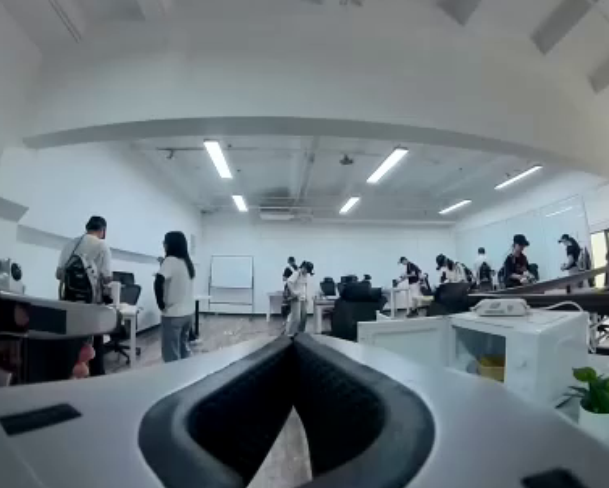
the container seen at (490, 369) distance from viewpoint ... 743 mm
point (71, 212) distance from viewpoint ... 2246 mm
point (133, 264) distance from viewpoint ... 3674 mm
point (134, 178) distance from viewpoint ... 3485 mm
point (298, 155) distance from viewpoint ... 4409 mm
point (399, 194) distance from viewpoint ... 6064 mm
